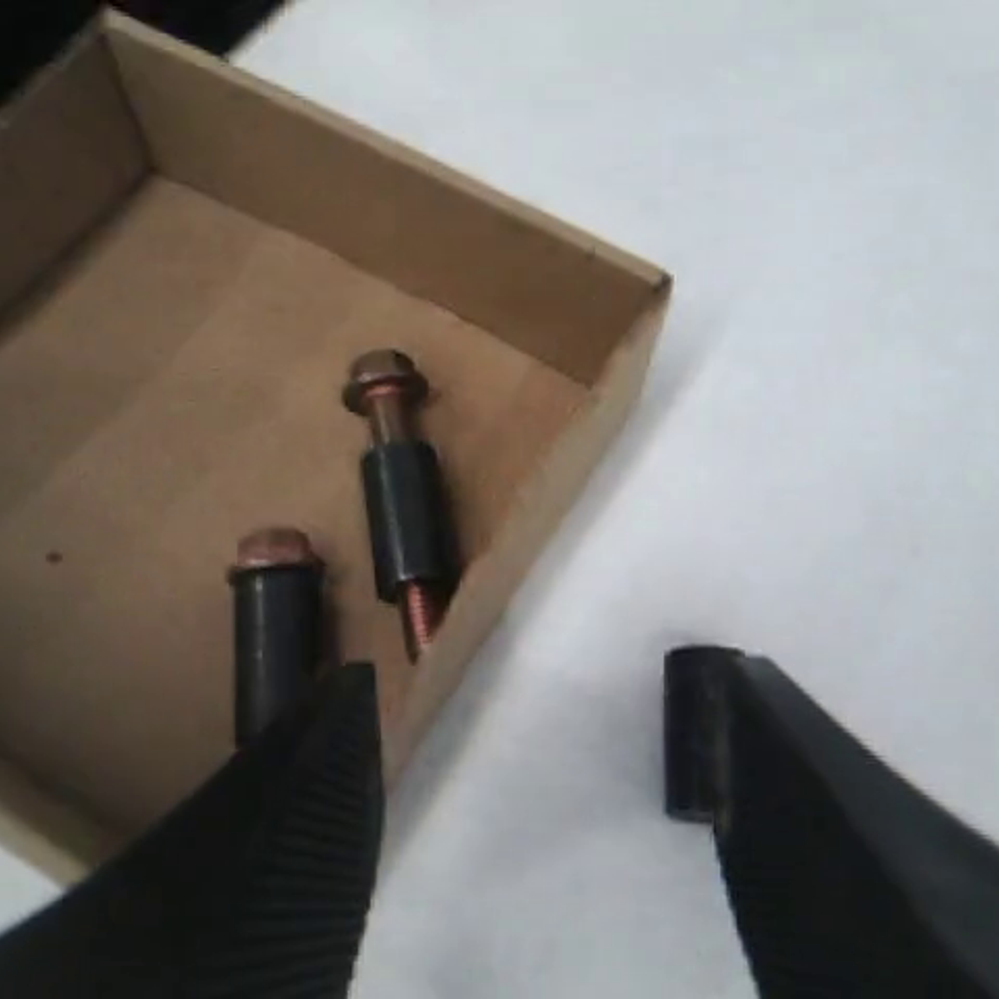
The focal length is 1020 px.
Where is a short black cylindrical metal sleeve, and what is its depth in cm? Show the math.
Pixel: (415, 550)
Endpoints: (368, 525), (451, 515)
Apparent size = √((451 − 368)² + (525 − 515)²) = 84 px
Actual size ≈ 1.8 cm
Depth = focal length × actual size ÷ apparent size = 1020 × 1.8 ÷ 84 = 21.9 cm
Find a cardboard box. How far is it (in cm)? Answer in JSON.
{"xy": [119, 313], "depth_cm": 25.5}
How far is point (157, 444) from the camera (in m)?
0.240
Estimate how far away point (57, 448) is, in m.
0.238
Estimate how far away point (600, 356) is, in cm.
24.3
